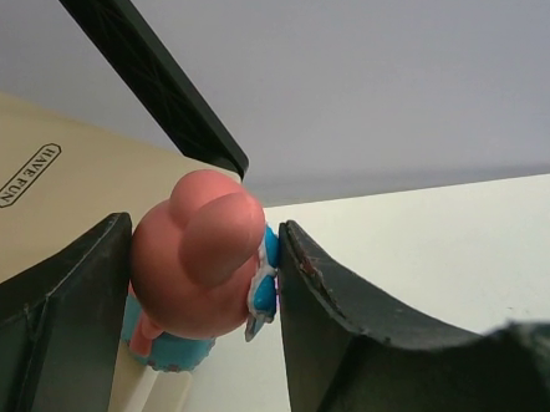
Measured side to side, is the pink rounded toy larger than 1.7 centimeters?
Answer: yes
